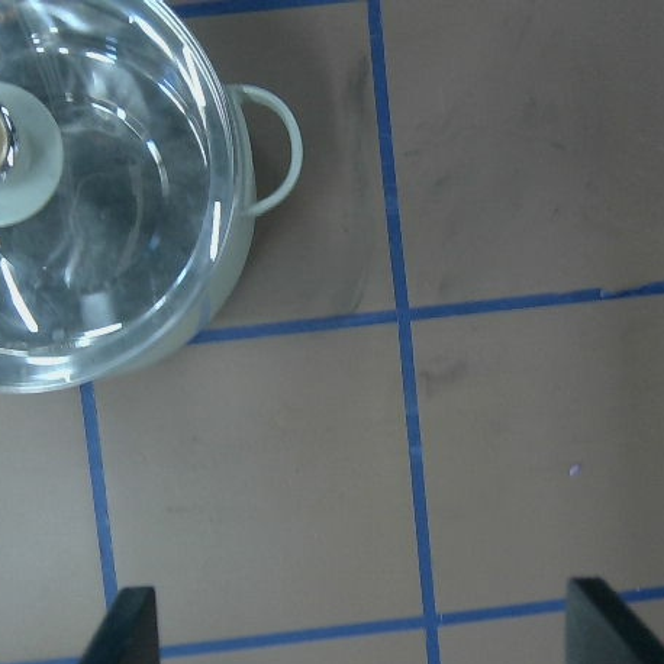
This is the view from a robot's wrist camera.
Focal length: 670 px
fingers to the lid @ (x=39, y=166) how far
28.4 cm
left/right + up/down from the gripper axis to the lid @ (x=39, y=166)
left: 15.0 cm, up: 13.5 cm
